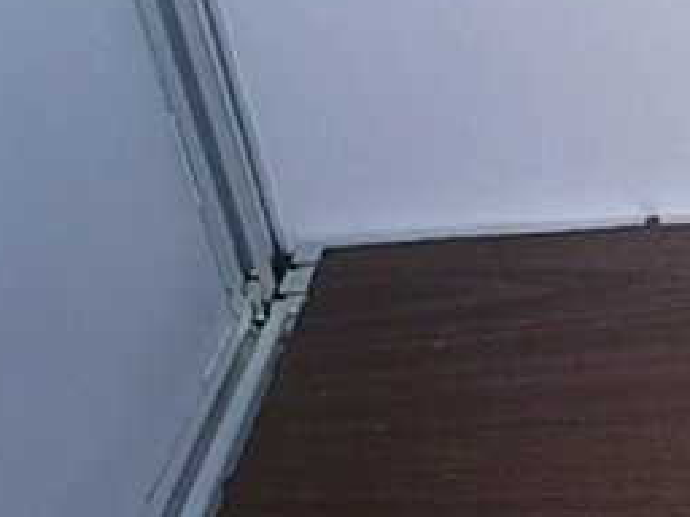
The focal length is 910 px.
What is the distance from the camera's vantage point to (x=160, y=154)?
0.435 meters

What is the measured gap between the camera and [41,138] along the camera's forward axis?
33.7 cm

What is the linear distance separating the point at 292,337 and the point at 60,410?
4.95 inches

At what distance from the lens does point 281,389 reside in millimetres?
385

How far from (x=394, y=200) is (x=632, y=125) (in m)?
0.136

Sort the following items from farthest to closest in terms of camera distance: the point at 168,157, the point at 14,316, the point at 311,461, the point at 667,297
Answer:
the point at 168,157, the point at 667,297, the point at 311,461, the point at 14,316

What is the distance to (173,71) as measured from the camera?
453mm

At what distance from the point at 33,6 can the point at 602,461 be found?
0.277 m

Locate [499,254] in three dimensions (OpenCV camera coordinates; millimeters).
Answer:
(76, -2, 444)

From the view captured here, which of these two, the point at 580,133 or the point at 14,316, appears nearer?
the point at 14,316

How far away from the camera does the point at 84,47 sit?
37.6cm

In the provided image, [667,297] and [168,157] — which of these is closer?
[667,297]

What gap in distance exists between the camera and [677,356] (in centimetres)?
34.9

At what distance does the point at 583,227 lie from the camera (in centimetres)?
48.5

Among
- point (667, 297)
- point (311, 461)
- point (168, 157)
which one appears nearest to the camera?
point (311, 461)

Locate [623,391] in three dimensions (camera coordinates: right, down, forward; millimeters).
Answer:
(109, 51, 340)

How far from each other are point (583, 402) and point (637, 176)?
17.1 cm

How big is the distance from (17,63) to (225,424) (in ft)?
0.555

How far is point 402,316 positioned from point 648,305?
11.1cm

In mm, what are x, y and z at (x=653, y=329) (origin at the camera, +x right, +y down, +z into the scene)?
(131, 29, 369)

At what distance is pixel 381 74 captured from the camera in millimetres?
465

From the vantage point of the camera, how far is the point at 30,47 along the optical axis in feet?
1.094
